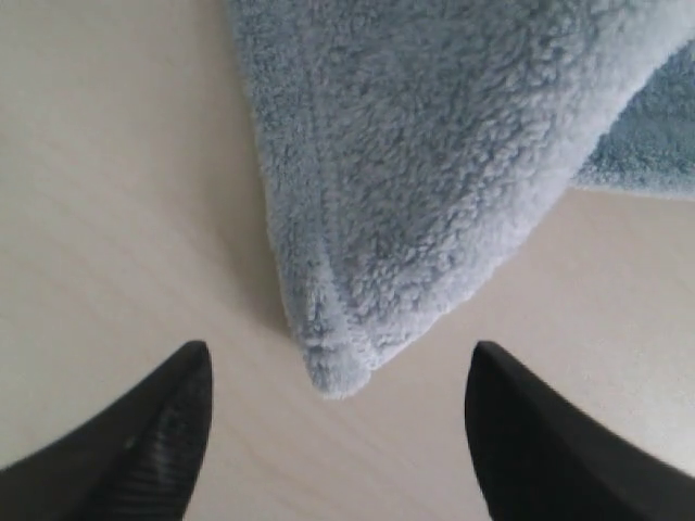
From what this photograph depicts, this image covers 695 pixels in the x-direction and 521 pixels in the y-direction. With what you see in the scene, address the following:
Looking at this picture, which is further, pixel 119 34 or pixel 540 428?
pixel 119 34

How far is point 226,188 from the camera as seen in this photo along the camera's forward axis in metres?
0.149

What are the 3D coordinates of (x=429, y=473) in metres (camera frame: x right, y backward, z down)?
(0.028, -0.182, 0.080)

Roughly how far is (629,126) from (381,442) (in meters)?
0.122

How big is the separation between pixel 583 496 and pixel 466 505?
13.2cm

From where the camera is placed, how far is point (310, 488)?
17.7 cm

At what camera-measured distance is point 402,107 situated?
0.125 metres

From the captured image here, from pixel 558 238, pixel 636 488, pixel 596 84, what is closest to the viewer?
pixel 636 488

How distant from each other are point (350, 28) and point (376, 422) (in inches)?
4.70

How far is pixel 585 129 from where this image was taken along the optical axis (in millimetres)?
111

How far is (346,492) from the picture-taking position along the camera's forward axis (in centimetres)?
17.9

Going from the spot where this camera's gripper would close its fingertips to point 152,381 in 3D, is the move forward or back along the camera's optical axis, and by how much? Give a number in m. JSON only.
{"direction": "back", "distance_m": 0.025}

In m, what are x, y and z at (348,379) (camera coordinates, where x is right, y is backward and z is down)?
(0.001, -0.146, 0.039)

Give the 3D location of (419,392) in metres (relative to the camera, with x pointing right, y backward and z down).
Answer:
(0.024, -0.173, 0.050)

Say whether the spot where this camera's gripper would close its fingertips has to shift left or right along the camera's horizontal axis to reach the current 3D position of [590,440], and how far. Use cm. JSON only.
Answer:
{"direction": "right", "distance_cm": 3.7}

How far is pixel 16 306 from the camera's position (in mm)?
150

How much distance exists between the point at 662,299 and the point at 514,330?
0.166 feet

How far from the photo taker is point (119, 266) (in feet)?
0.495

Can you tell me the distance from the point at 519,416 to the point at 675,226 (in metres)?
0.113

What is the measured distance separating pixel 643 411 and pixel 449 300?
106 mm

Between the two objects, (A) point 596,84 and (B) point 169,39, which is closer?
(A) point 596,84

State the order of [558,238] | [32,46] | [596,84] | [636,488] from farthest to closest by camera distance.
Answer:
[558,238] → [32,46] → [596,84] → [636,488]

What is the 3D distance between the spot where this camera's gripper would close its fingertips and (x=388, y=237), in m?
0.034

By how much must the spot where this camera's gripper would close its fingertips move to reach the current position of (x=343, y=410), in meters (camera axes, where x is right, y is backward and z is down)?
(0.000, -0.051, 0.024)

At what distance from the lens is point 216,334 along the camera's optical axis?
0.160m

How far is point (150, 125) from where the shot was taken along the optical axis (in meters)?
0.142

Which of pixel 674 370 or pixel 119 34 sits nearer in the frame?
pixel 119 34
